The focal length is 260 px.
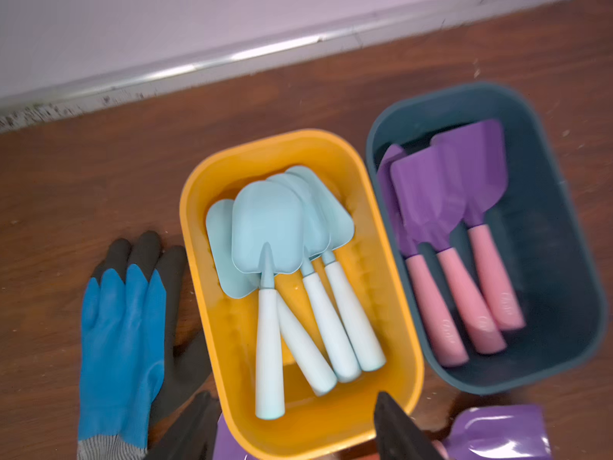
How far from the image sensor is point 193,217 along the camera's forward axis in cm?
22.9

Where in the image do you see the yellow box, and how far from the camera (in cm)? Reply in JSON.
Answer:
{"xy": [190, 239], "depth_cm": 21.4}

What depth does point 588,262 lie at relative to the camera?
0.242 metres

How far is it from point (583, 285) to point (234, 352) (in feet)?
1.060

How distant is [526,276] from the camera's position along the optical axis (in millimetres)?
292

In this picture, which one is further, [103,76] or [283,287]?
[103,76]

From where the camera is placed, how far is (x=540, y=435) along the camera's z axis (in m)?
0.261

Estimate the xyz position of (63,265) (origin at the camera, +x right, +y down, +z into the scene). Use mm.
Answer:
(-268, 36, 265)

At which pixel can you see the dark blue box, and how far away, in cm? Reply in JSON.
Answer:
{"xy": [559, 279], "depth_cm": 26.4}

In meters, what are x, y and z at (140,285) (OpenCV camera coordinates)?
(-0.165, 0.052, 0.243)

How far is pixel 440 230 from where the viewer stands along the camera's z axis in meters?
0.282

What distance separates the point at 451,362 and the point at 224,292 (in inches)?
8.94

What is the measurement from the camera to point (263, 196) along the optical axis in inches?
9.41

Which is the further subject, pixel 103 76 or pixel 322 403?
pixel 103 76

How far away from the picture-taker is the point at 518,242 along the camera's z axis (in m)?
0.296

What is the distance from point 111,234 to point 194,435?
0.286 metres

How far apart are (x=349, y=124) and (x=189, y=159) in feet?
0.641

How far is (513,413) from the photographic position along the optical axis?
0.854 ft

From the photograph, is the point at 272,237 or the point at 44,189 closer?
the point at 272,237
